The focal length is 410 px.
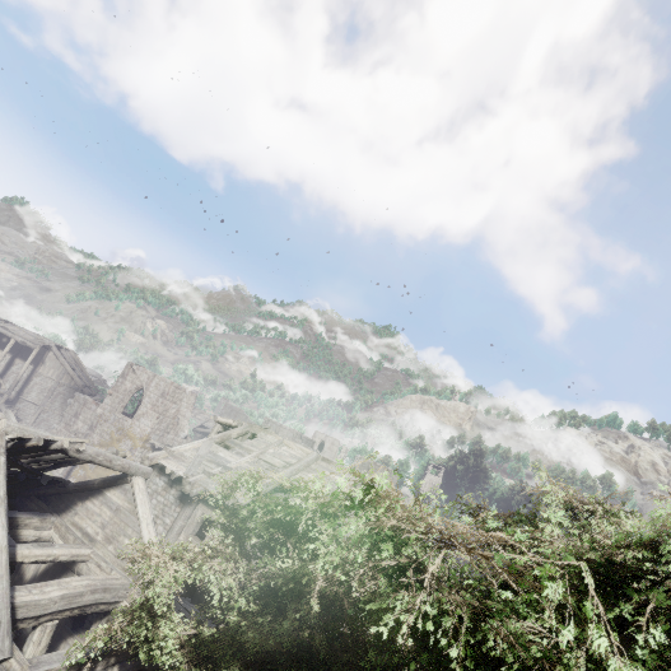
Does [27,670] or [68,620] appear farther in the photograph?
[68,620]

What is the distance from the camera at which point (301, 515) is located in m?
8.11

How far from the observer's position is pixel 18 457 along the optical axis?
12.0 metres

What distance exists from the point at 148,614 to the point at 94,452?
639cm

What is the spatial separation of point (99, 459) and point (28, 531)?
379 cm

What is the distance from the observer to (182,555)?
8.11m

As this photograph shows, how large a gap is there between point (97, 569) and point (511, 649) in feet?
45.0

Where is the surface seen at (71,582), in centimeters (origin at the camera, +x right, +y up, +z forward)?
(-699, -658, 1050)

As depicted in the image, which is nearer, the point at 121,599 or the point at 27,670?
the point at 27,670

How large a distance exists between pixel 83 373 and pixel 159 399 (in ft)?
65.3

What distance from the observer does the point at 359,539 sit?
3.38 meters

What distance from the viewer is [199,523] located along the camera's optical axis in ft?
53.1

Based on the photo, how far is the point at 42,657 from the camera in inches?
305

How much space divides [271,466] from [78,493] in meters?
7.63

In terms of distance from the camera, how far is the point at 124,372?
118 feet

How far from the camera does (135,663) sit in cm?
941

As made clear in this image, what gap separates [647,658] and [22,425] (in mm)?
13180

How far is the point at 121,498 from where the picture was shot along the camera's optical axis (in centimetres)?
1356

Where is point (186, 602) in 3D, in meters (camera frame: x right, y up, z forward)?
(-4.98, -8.97, 13.27)

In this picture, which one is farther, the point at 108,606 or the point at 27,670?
the point at 108,606

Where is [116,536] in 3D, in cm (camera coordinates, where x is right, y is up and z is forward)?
(-711, -657, 1291)

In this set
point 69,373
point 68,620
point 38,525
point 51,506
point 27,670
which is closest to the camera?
point 27,670

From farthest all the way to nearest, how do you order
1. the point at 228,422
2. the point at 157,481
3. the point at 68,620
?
the point at 228,422 > the point at 157,481 > the point at 68,620
